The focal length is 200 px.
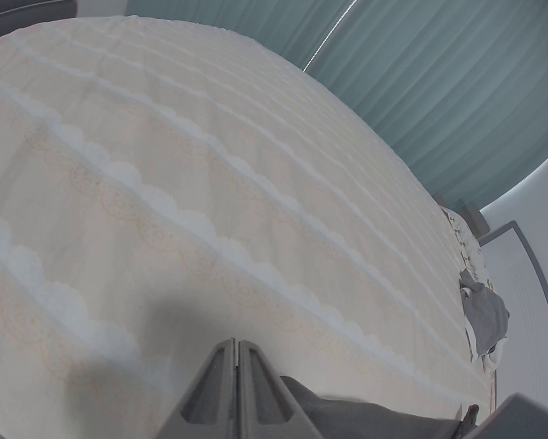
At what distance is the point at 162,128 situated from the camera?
0.478ft

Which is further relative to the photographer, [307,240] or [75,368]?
[307,240]

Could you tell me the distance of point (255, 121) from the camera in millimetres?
243

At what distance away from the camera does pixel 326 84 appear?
1.23 m

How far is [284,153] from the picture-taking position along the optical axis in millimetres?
231

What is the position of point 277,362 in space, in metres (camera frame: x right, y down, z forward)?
(0.005, 0.079, 0.097)

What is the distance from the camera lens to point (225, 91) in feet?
0.84

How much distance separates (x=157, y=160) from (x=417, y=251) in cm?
43.1

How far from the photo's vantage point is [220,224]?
0.416 ft

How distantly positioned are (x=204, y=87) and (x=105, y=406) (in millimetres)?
317

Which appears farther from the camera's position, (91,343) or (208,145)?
(208,145)

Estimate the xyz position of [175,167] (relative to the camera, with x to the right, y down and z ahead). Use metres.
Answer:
(-0.069, -0.039, 0.131)

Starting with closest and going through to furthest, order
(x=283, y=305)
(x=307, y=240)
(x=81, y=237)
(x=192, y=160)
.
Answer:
1. (x=81, y=237)
2. (x=283, y=305)
3. (x=192, y=160)
4. (x=307, y=240)

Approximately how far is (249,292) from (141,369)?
0.230 ft

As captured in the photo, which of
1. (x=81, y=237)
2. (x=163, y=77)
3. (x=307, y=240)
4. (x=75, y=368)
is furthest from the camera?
(x=163, y=77)

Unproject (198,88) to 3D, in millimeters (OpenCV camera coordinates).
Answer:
(-88, -169, 221)

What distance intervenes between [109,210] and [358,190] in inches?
12.15

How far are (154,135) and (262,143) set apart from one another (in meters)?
0.12

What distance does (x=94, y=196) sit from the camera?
0.09 m

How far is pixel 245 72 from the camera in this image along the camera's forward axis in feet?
1.21

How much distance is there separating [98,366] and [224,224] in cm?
10.5

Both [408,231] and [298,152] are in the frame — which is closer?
[298,152]

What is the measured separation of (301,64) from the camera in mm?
1183
